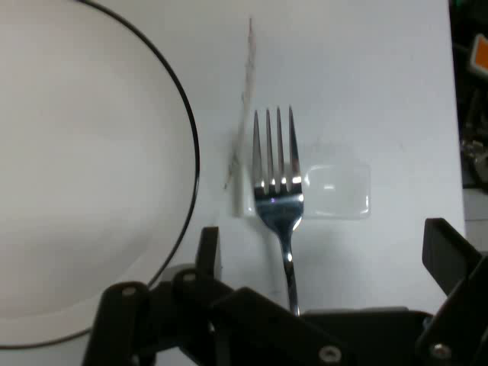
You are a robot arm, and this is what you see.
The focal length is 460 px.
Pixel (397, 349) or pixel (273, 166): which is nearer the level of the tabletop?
Pixel (273, 166).

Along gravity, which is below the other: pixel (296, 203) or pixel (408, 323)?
Pixel (296, 203).

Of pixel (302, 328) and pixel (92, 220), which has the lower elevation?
Pixel (92, 220).

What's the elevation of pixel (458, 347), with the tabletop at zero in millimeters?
About 183 mm.

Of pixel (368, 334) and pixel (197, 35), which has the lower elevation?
Pixel (197, 35).

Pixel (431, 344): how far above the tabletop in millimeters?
About 181 mm.

